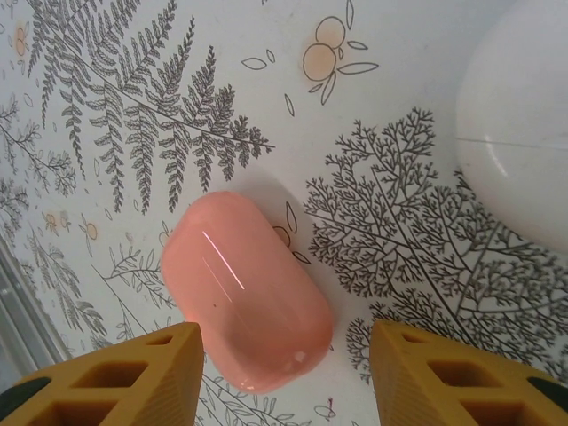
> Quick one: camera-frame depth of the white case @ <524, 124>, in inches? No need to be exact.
2 in or so.
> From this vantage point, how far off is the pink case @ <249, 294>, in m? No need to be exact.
I'd estimate 0.10 m.
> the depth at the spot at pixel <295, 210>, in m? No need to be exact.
About 0.11 m from the camera.
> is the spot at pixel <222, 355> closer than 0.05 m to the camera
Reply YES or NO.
NO
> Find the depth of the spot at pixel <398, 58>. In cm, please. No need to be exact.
8 cm from the camera.
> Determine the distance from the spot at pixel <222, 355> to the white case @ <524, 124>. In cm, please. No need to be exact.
About 9 cm, straight-line.
